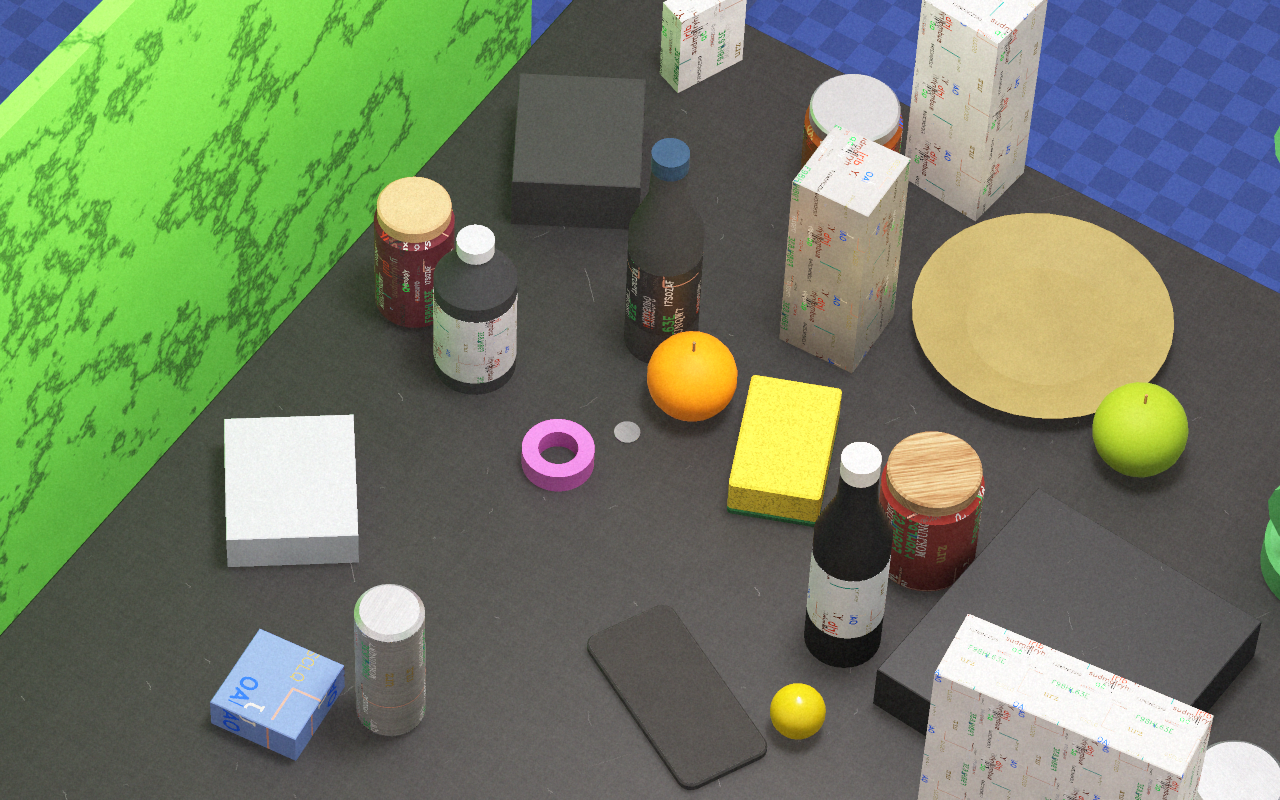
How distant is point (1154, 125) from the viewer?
17.730ft

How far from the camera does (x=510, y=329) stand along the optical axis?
4.08 meters

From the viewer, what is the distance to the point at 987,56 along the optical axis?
4.09 meters

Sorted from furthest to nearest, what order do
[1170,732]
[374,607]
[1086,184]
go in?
[1086,184] → [374,607] → [1170,732]

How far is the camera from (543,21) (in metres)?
5.47

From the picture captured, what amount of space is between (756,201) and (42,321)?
0.63 m

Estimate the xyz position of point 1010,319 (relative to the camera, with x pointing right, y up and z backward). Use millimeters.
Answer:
(302, 66, -4179)

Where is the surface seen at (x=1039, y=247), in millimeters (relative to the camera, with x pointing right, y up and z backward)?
(329, 125, -4218)

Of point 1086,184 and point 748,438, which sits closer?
point 748,438

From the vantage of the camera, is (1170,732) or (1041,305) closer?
(1170,732)

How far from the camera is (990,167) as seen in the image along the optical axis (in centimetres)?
420.6

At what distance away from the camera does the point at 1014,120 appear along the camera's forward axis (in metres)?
4.19

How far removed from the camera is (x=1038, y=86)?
543.2 cm

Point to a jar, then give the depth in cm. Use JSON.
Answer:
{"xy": [410, 248], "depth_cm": 407.4}

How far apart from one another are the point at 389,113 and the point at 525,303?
0.29 meters

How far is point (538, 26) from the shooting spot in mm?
5463

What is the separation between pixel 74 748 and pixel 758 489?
572mm

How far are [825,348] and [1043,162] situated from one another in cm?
127.6
